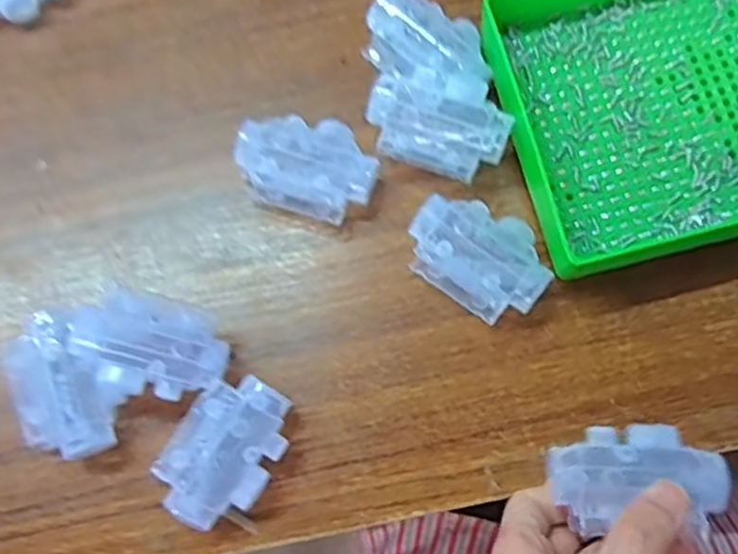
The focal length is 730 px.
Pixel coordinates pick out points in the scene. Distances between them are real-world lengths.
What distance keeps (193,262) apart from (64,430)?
0.336 ft

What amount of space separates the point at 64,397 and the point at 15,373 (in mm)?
25

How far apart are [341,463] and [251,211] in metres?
0.137

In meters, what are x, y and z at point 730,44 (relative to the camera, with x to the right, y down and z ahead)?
(0.187, -0.120, 0.387)

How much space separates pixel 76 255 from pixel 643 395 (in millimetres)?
294

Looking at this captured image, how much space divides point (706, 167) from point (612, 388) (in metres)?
0.120

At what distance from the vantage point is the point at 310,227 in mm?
381

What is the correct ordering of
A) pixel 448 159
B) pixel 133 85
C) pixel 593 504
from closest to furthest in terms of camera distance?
pixel 593 504, pixel 448 159, pixel 133 85

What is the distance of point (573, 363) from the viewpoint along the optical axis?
14.10 inches

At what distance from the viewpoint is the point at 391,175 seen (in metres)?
0.385

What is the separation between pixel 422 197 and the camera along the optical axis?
381 mm

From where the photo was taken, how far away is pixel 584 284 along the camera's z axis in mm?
367

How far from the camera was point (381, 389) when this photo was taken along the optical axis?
356mm

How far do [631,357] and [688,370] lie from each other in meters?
0.028

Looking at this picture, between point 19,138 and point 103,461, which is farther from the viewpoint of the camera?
point 19,138

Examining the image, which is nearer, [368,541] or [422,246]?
[422,246]

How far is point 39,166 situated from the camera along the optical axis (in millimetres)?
393

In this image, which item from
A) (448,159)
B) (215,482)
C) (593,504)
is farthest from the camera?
(448,159)

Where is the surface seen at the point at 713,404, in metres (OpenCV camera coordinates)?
(0.165, 0.061, 0.348)

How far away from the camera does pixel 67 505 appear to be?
1.128 ft

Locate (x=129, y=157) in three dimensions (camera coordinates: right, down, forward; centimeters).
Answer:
(-12.7, -6.3, 39.1)

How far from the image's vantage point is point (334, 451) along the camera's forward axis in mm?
348
